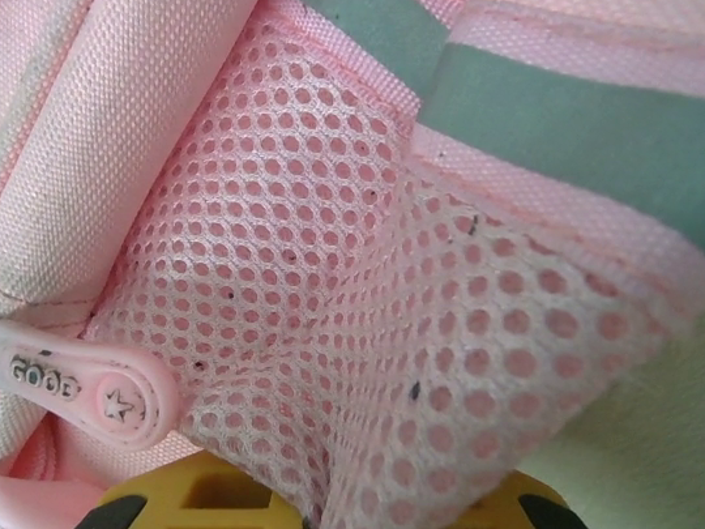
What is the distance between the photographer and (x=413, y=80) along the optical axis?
3.17 inches

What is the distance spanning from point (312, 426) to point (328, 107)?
0.051 meters

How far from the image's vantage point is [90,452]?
4.19 inches

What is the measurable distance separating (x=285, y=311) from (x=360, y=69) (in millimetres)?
43

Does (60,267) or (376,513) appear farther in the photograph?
(60,267)

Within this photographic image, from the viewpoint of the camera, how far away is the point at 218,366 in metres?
0.088

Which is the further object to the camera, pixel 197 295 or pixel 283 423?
pixel 197 295

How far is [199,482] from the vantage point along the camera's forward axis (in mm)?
70

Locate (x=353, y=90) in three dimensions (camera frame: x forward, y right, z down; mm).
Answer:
(86, 0, -29)

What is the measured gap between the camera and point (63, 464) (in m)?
0.110

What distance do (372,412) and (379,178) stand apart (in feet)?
0.125

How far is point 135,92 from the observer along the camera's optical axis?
0.260ft

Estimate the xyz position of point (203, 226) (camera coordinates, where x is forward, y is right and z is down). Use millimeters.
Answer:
(92, -27, -7)

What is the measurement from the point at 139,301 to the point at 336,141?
0.150 ft

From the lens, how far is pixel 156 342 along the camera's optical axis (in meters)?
0.090

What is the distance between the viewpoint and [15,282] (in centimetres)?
8.5

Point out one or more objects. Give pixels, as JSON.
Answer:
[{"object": "pink mesh pocket", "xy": [346, 333]}]
